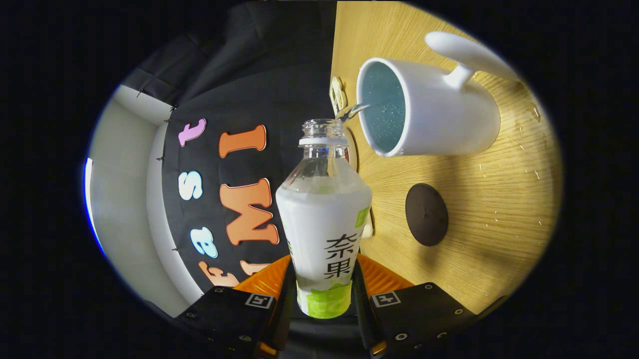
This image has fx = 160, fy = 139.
[request] Find the difference in distance from the camera, the spot at pixel (463,190) versus the spot at pixel (283,298). (Unit: centimeters)
[reply] 6.6 centimeters
[request] Find the difference in distance from the camera, the spot at pixel (224,276) versus the spot at pixel (418,197). (Unit: centimeters)
[reply] 47.7 centimeters
[request] Find the difference in distance from the camera, the spot at pixel (200,98) versus the spot at pixel (441,208). (Unit: centimeters)
[reply] 61.8 centimeters
[request] Camera distance of the spot at pixel (232,199), in centimeters?
[reply] 71.1 centimeters
[request] How far are the spot at pixel (463,190) and the spot at pixel (200,98) from each other, in centimeters?
[reply] 150.5 centimeters
